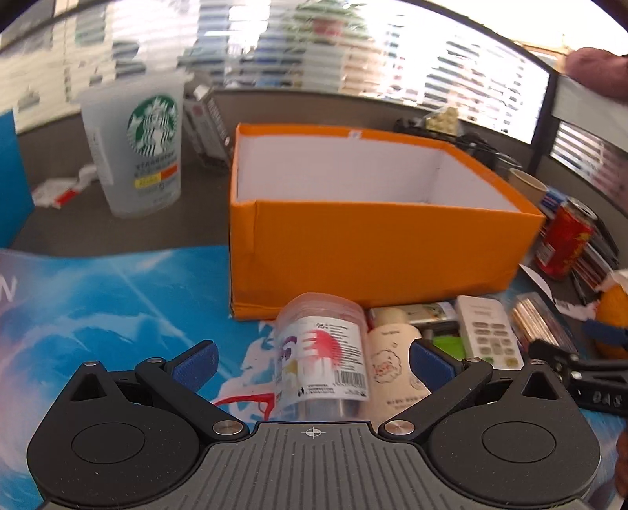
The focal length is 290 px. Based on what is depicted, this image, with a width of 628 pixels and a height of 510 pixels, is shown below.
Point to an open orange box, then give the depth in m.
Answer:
(373, 251), 0.201 m

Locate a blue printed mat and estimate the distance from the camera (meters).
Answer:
[118,298], 0.224 meters

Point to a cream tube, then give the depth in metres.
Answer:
(395, 361), 0.175 metres

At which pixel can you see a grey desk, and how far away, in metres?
(188, 232), 0.312 metres

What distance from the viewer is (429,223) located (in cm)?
19.4

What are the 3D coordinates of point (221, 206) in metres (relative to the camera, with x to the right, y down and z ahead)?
(-0.121, -0.083, 0.361)

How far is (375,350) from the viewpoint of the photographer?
185mm

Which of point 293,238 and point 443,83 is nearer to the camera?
point 293,238

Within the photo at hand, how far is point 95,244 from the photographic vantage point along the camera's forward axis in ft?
0.908

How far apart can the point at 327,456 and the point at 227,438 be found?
23 millimetres

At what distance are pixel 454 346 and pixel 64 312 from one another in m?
0.353

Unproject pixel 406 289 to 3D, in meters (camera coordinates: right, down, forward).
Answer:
(0.076, 0.015, 0.236)

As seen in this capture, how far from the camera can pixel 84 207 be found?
334 millimetres

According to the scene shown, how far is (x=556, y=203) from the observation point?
420 millimetres

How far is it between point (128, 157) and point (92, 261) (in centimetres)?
12.5

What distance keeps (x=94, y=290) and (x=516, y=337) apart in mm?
407

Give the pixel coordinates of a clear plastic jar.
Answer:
(322, 353)

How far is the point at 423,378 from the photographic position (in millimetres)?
115

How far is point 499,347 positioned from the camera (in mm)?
207

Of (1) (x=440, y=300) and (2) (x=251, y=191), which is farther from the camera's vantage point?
(2) (x=251, y=191)

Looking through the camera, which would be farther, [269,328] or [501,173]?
[501,173]

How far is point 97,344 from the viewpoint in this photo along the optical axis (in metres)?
0.185
